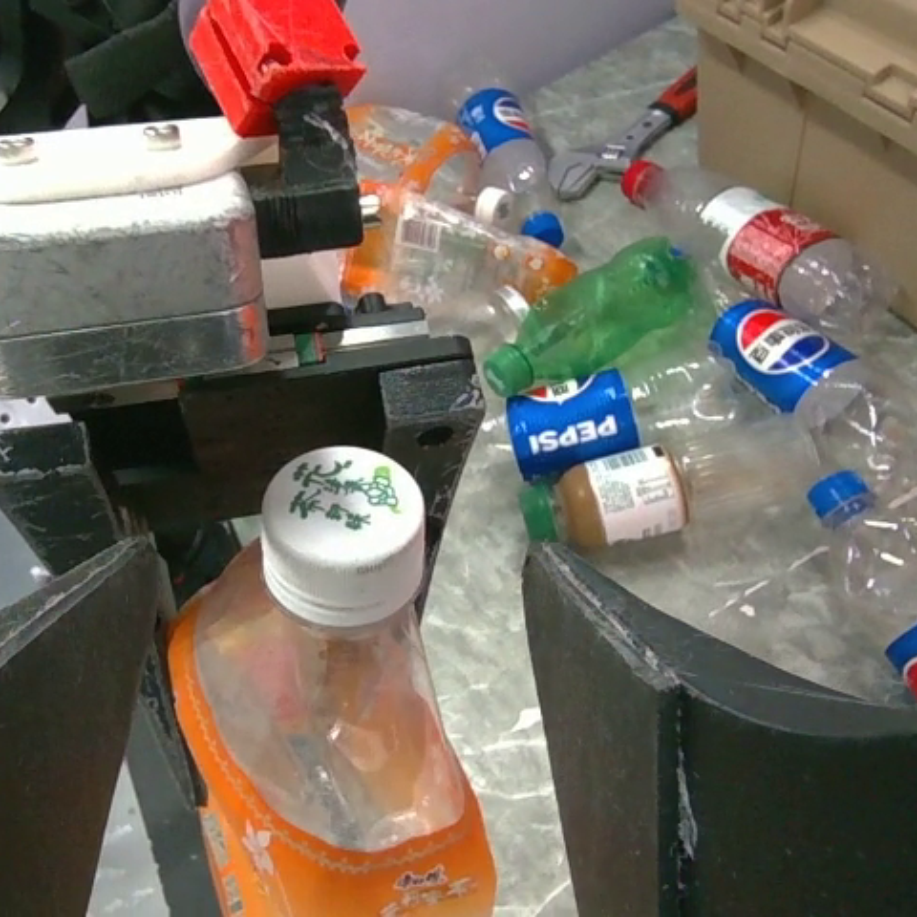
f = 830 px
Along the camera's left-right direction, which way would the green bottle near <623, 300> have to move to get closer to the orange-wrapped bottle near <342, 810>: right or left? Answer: left
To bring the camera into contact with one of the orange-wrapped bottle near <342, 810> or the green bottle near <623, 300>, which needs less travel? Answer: the orange-wrapped bottle
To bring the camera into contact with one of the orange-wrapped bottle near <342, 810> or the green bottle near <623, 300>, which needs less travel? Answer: the orange-wrapped bottle
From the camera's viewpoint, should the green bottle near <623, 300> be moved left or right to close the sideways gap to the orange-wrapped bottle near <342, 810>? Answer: left
